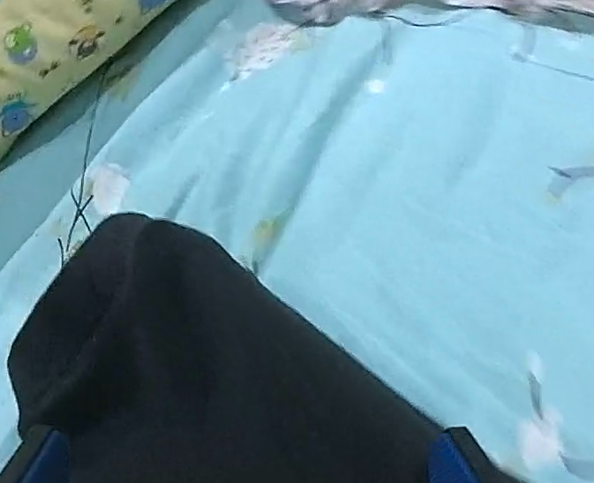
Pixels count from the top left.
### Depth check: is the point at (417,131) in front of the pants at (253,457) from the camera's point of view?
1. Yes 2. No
2

